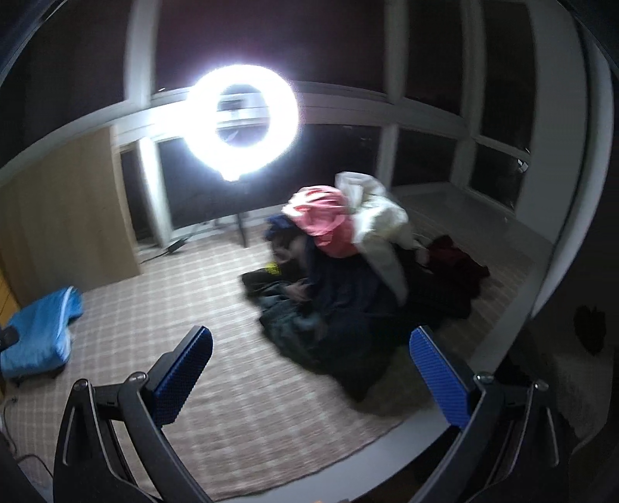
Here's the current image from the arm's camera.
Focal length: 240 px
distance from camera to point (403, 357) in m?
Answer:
0.368 metres.
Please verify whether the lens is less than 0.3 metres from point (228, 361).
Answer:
No.
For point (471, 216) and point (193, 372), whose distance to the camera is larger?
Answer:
Point (471, 216).
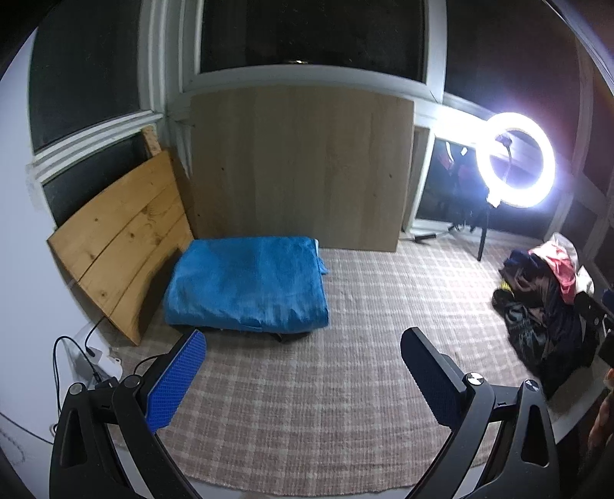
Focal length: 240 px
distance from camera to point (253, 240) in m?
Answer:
0.537 metres.
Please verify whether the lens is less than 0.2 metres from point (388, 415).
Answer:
No.
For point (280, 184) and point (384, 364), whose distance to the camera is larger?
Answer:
Point (280, 184).
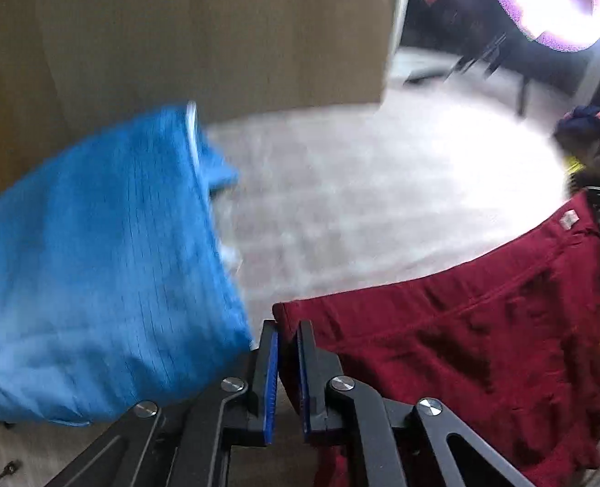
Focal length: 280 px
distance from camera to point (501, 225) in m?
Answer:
0.229 metres.
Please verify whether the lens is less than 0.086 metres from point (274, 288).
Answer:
No.
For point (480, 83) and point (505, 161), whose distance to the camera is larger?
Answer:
Point (480, 83).
